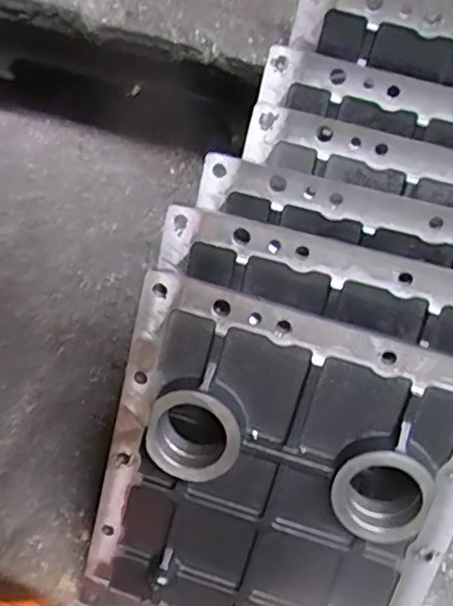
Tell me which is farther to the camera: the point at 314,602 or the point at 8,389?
the point at 8,389

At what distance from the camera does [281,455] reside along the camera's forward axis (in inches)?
14.73

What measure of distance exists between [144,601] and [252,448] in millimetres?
149

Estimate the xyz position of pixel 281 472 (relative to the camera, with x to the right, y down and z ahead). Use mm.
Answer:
(32, 100, 378)

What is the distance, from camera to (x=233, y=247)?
379mm

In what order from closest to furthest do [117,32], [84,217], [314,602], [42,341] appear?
1. [314,602]
2. [117,32]
3. [42,341]
4. [84,217]

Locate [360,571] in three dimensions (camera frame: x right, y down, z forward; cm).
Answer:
(8.2, 16.5, 39.1)

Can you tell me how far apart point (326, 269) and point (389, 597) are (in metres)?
0.209

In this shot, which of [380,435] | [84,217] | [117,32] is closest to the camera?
[380,435]

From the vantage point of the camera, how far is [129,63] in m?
0.487

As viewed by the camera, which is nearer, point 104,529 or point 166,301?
point 166,301

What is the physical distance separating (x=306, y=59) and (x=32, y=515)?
14.76 inches

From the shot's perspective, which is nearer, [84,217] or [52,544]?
[52,544]

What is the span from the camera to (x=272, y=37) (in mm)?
455

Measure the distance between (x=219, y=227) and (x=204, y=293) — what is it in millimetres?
43

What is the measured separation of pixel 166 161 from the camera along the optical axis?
60.7cm

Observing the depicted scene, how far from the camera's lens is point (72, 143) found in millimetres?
611

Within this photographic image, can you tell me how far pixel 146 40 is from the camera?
1.515ft

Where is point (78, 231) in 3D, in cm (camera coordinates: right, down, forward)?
(-13.5, -6.5, 58.5)

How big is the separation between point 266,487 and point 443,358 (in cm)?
12.9

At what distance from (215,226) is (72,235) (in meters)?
0.243

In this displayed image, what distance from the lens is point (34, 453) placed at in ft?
1.609

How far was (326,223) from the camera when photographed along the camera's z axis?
1.264 feet
